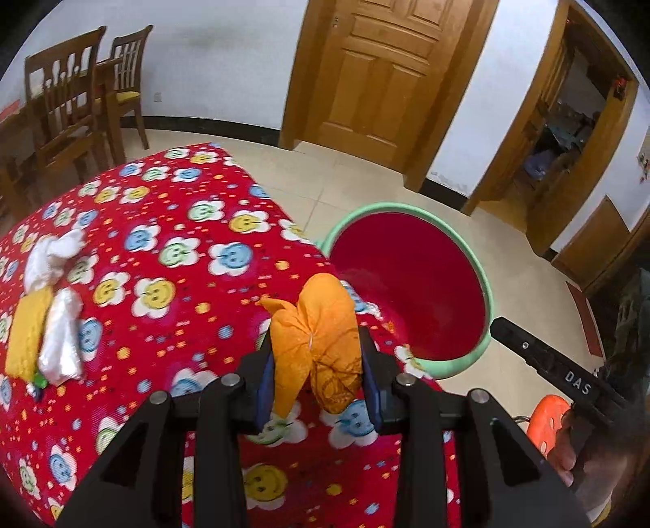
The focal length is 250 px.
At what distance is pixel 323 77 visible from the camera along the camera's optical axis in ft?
4.163

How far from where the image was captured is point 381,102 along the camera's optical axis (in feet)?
4.332

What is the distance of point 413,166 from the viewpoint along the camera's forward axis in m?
1.448

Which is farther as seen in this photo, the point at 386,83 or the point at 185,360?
the point at 386,83

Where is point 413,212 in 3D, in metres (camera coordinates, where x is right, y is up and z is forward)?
(0.134, 0.083, 0.346)

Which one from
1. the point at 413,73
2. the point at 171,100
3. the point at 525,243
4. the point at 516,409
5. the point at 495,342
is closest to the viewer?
the point at 516,409

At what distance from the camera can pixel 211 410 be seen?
0.060 m

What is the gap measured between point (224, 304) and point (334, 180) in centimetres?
133.9

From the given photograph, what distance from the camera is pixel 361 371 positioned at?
9.6 cm

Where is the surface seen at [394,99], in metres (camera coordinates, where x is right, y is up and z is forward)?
(0.463, 1.085, 1.284)

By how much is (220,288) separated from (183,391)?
83 mm

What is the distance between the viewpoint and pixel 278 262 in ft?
0.676

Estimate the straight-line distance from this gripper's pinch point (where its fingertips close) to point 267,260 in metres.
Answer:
0.097

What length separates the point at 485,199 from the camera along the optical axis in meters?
1.772

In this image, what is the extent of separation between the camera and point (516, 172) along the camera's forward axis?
1770 mm

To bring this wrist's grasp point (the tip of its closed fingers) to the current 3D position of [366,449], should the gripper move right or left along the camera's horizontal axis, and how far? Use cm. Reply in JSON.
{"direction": "right", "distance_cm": 2.9}

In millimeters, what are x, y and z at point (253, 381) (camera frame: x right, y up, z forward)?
(-24, -39, 78)

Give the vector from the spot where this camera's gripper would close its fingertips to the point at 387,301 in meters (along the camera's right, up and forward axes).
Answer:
(0.129, -0.029, 0.351)

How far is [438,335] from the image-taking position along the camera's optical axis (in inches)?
14.71

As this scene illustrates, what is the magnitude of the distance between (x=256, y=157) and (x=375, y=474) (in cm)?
158.6

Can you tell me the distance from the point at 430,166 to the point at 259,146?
3.670 ft

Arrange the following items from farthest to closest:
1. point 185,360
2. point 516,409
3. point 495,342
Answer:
point 495,342 > point 516,409 > point 185,360

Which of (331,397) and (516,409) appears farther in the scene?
(516,409)

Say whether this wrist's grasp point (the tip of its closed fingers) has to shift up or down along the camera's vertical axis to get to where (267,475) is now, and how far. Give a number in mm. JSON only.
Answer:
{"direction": "down", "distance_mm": 85}

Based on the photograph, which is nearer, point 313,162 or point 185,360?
point 185,360

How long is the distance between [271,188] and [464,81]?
1.255 m

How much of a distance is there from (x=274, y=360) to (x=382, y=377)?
0.044 meters
